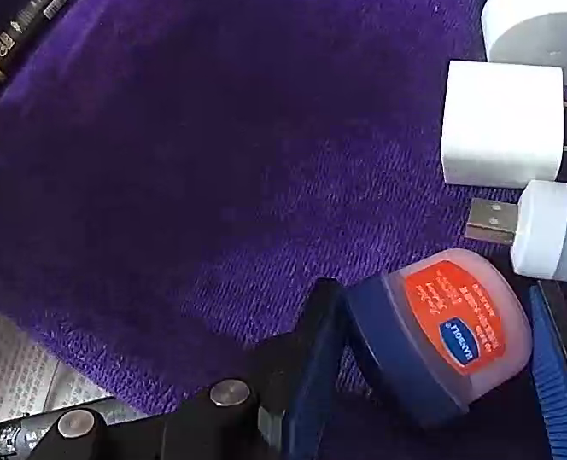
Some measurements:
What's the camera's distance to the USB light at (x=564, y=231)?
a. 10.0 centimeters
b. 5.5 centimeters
a. 10.0 centimeters
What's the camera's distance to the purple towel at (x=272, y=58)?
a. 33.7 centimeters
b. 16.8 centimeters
b. 16.8 centimeters
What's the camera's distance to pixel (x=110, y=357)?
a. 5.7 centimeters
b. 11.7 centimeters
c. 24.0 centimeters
b. 11.7 centimeters
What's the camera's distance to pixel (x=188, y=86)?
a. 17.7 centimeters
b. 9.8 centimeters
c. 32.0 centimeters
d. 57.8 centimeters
a. 17.7 centimeters
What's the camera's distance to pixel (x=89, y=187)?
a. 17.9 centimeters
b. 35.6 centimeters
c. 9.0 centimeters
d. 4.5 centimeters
a. 17.9 centimeters
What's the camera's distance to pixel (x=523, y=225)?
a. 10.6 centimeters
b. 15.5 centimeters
a. 10.6 centimeters
